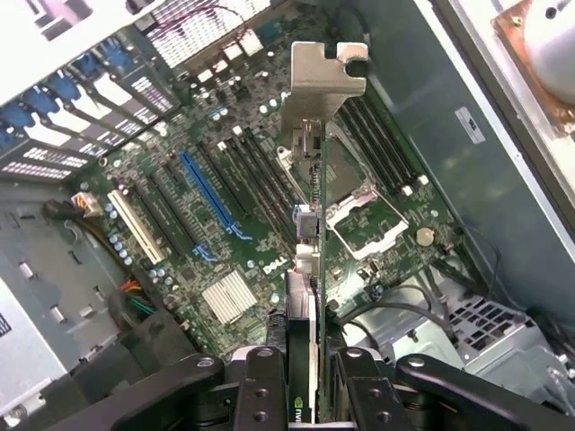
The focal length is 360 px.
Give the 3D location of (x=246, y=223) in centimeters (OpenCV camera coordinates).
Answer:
(-4.2, 0.4, 37.4)

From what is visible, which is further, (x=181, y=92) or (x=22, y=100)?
(x=181, y=92)

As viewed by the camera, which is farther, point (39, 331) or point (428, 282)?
point (428, 282)

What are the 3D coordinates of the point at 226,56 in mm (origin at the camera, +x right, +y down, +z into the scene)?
(-58, -159, 343)

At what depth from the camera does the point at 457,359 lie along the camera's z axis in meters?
0.30

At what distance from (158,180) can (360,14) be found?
0.831 feet

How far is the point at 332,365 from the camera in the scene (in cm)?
10.9

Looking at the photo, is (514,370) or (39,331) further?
(514,370)

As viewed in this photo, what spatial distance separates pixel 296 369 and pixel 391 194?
28.1 cm

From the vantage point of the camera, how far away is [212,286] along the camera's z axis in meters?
0.37

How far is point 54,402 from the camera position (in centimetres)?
22.8

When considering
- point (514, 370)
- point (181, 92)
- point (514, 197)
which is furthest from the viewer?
point (181, 92)

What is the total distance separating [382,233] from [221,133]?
0.659 feet

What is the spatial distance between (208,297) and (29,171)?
0.20 meters

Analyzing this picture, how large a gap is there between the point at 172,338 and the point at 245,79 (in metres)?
0.27

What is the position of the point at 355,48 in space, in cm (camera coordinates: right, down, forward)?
(2.3, -5.7, 11.8)

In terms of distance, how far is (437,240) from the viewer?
1.253 feet

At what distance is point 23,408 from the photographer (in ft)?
0.75

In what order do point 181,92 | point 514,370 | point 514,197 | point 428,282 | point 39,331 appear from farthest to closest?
point 428,282, point 181,92, point 514,370, point 514,197, point 39,331

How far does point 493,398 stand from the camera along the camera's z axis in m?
0.08

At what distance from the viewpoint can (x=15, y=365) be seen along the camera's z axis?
0.23 meters

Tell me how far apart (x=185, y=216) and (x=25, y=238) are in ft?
0.46

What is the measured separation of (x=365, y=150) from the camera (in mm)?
374
